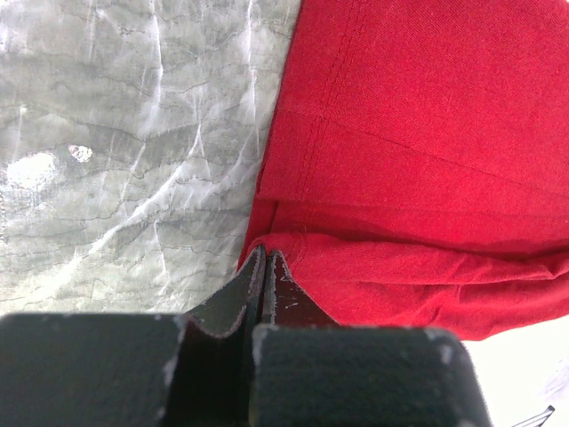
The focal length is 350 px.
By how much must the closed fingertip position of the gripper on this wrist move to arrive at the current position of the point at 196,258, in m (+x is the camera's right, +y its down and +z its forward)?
(-0.035, 0.003, 0.016)

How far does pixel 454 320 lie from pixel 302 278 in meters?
0.16

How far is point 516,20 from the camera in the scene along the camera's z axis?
0.17 m

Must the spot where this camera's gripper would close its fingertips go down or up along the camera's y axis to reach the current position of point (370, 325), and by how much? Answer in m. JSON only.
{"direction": "down", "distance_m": 0.053}

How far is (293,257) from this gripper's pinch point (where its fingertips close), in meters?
0.03

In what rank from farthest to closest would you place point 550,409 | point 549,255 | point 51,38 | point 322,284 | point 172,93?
1. point 550,409
2. point 549,255
3. point 322,284
4. point 172,93
5. point 51,38

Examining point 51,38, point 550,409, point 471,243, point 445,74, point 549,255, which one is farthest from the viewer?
point 550,409

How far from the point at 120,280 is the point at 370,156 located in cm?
13.1

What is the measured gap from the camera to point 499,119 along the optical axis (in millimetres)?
197

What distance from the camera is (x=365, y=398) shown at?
1.14 inches

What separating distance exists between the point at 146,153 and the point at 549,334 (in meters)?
0.53

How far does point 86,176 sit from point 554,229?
0.34m

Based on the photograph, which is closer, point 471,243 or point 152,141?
point 152,141

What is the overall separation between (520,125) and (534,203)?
3.03 inches

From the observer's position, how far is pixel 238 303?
87 mm

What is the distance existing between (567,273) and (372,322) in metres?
0.21

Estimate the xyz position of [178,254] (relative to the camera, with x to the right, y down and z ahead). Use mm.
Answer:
(-48, 18, 160)

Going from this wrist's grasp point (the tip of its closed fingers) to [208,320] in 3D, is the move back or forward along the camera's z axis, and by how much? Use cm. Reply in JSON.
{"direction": "back", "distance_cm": 7.5}

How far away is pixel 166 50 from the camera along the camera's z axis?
0.12 m

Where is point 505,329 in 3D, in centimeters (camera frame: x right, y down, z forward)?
(19.7, 10.1, 30.5)

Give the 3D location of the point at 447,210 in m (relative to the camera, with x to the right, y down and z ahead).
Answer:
(0.103, -0.003, 0.216)

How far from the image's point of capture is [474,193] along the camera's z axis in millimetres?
219

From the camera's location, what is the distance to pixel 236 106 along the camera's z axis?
5.39 inches

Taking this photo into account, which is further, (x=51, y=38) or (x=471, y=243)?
(x=471, y=243)

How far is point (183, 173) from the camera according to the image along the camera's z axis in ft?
0.47

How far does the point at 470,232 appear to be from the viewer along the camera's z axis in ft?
0.78

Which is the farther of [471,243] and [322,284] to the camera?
[471,243]
